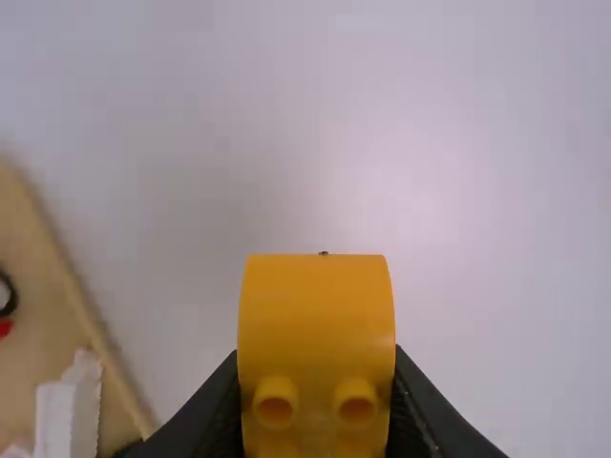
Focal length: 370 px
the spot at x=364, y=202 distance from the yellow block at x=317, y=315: 0.14m.
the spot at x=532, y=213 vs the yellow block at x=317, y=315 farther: The spot at x=532, y=213.
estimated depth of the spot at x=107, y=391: 0.21m.
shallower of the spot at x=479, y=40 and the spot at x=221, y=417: The spot at x=221, y=417.
